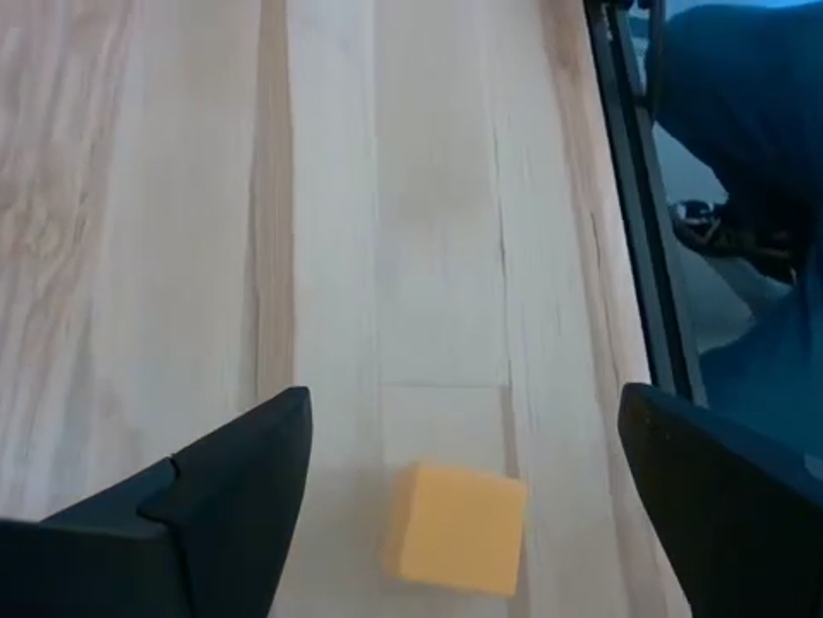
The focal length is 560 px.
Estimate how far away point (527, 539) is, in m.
0.174
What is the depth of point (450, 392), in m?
0.183
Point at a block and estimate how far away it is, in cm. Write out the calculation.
Pixel: (456, 514)
Edge pixels: (391, 517), (520, 539)
Size in the image = √((520 − 391)² + (539 − 517)²) = 131 px
Actual size ≈ 3.4 cm
Depth = focal length × actual size / size in the image = 560 × 3.4 / 131 = 14.5 cm
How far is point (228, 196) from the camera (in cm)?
18.7
